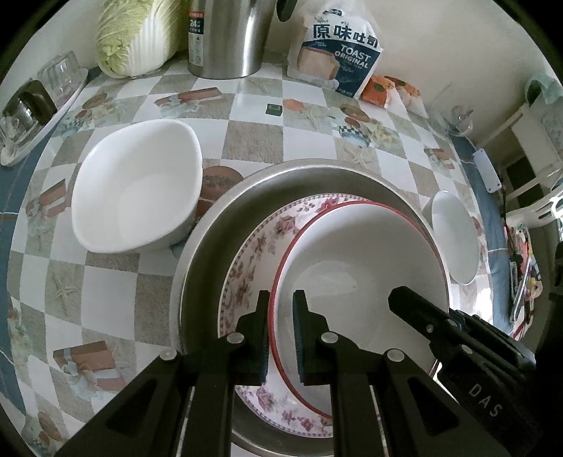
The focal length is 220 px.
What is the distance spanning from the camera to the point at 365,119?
285mm

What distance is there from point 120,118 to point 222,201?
243mm

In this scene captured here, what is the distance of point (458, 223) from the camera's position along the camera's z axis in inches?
8.53

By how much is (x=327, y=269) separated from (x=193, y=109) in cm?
24.9

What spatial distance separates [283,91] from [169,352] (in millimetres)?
335

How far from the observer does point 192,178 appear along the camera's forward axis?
0.13 m

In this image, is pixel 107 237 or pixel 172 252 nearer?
pixel 107 237

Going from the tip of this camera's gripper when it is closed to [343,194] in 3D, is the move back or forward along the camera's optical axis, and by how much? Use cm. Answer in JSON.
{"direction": "forward", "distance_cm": 2.5}

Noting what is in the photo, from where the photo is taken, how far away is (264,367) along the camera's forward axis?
0.232ft

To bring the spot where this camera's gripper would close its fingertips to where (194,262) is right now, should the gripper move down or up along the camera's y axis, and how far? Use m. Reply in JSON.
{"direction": "up", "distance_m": 0.023}

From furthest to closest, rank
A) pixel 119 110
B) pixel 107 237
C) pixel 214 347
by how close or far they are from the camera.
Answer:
1. pixel 119 110
2. pixel 107 237
3. pixel 214 347

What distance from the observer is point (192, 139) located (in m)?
0.14

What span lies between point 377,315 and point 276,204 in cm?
11.3

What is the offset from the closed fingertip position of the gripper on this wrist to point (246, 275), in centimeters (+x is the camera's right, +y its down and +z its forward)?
(-2.1, -1.4, 0.1)

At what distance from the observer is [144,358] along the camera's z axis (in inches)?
5.50

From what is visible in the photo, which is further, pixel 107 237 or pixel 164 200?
pixel 164 200

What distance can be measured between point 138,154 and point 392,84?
1.379 feet

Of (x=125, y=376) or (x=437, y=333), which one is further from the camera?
(x=125, y=376)

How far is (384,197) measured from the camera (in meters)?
0.17

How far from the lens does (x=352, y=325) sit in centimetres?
14.7

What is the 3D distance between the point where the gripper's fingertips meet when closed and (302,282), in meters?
0.02

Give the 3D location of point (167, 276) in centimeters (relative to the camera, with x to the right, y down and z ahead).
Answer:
(-9.8, 3.0, 16.7)

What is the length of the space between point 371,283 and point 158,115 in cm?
30.1

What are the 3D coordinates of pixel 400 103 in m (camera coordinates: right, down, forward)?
(0.222, -0.257, 0.294)

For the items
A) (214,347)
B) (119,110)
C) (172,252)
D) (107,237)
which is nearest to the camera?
(214,347)

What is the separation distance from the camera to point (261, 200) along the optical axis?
13.8 cm

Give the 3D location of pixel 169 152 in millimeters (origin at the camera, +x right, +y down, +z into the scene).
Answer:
(-96, -77, 158)
